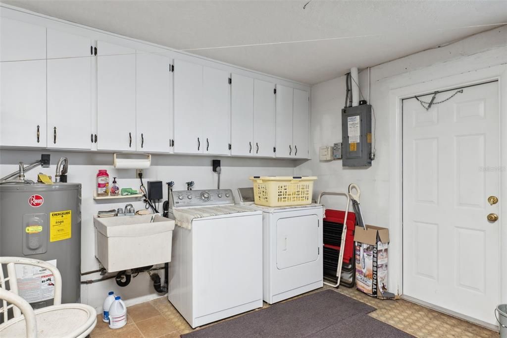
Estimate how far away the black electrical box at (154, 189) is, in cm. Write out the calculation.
Endpoints: (154, 180), (154, 201)
Real size ≈ 20.1 cm
Apparent size = 201 − 180 = 21 px
Focal length ≈ 280 px
Depth = focal length × real size ÷ apparent size = 280 × 20.1 ÷ 21 = 268.0 cm
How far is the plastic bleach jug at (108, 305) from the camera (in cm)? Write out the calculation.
Endpoints: (111, 290), (104, 322)
Real size ≈ 27.4 cm
Apparent size = √((111 − 104)² + (322 − 290)²) = 33 px
Depth = focal length × real size ÷ apparent size = 280 × 27.4 ÷ 33 = 232.5 cm
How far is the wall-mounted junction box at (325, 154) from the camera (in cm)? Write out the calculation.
Endpoints: (326, 145), (326, 161)
Real size ≈ 20.0 cm
Apparent size = 161 − 145 = 16 px
Depth = focal length × real size ÷ apparent size = 280 × 20.0 ÷ 16 = 350.0 cm
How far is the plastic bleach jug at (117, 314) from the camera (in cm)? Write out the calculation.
Endpoints: (117, 295), (117, 328)
Real size ≈ 27.3 cm
Apparent size = 328 − 295 = 33 px
Depth = focal length × real size ÷ apparent size = 280 × 27.3 ÷ 33 = 231.6 cm
